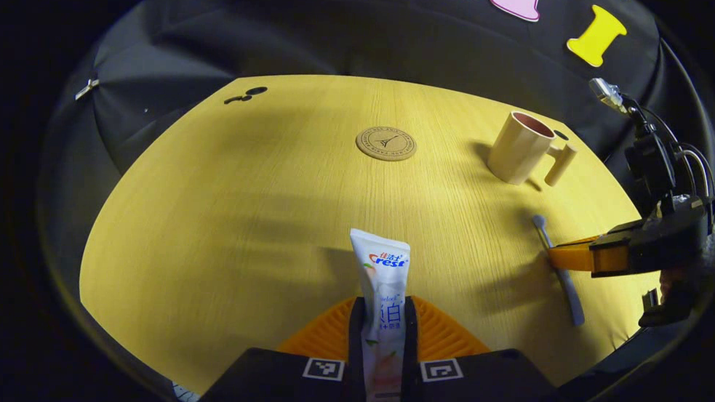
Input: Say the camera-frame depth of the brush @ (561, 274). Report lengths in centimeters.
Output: From the lens, the brush @ (561, 274) is about 18.9 cm away.
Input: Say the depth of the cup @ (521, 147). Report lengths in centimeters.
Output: From the lens, the cup @ (521, 147) is about 26.1 cm away.
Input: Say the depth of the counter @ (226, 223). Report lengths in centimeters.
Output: From the lens, the counter @ (226, 223) is about 22.1 cm away.
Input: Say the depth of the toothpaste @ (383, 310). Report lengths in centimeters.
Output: From the lens, the toothpaste @ (383, 310) is about 11.6 cm away.
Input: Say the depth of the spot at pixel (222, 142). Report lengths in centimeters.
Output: From the lens, the spot at pixel (222, 142) is about 32.1 cm away.
